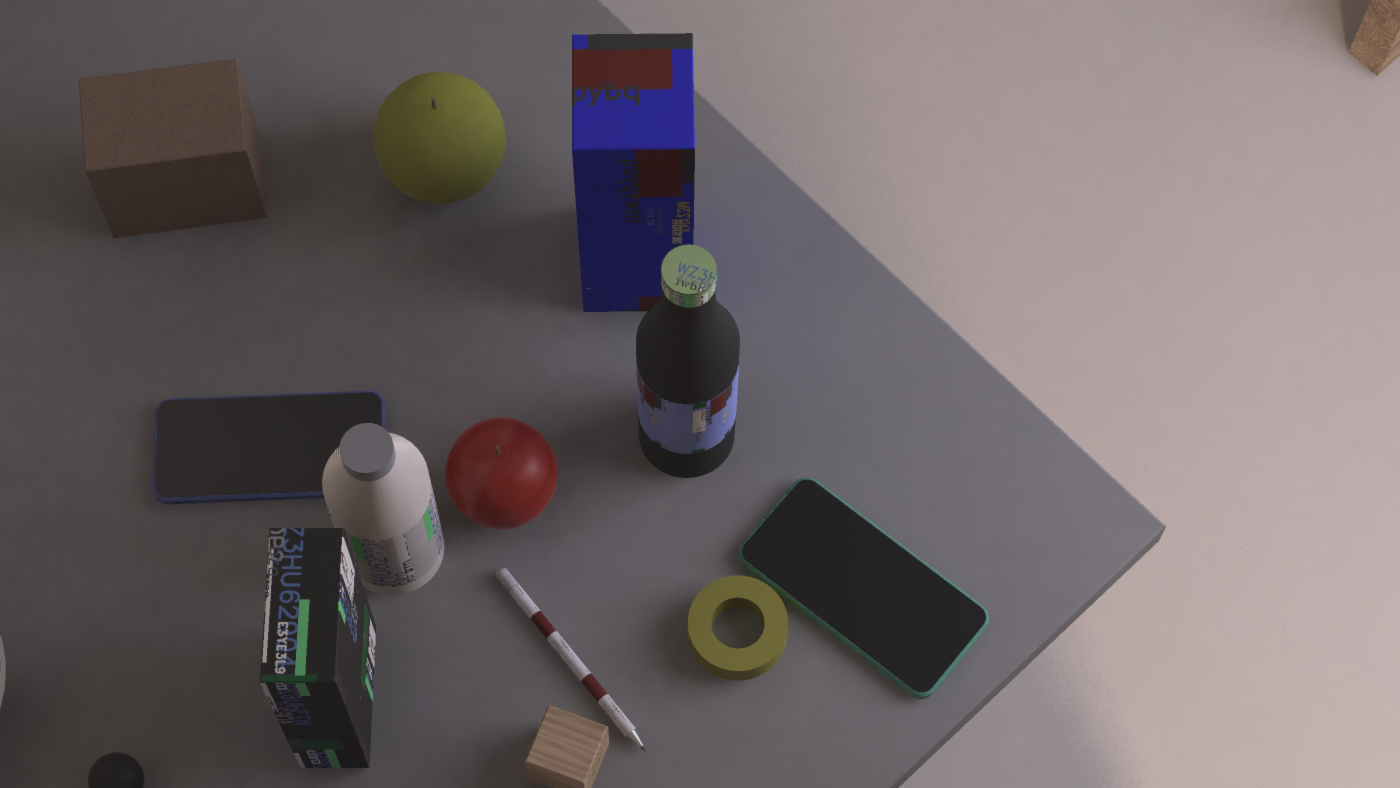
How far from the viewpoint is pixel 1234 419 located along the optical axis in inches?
98.43

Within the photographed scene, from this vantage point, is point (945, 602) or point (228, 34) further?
point (228, 34)

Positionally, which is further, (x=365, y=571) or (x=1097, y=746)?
(x=1097, y=746)

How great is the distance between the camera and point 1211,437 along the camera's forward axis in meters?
2.49

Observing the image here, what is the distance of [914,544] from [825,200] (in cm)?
101.8

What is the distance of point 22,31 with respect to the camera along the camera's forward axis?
1.75 m

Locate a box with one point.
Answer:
(631, 162)

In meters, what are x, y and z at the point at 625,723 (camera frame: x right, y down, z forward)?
(-0.044, 0.195, 1.556)

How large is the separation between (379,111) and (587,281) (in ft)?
0.58

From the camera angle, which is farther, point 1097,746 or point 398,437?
point 1097,746

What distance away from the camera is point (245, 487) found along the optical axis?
63.50 inches

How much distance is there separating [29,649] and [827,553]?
48.3 centimetres

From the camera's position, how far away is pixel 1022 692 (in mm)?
2390

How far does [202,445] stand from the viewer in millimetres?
1624

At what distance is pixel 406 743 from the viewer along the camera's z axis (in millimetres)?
1558

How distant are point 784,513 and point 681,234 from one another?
7.22 inches

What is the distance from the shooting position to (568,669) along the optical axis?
157.7 cm

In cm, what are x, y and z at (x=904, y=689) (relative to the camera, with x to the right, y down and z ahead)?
(12.2, 17.6, 157.0)
